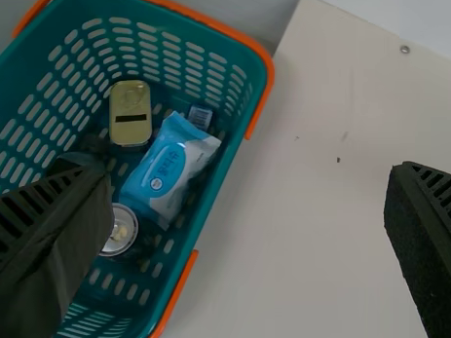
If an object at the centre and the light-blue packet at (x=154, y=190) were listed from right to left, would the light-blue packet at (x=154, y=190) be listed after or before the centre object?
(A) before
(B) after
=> B
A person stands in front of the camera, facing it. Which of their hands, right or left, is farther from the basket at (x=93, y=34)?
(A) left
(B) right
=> A
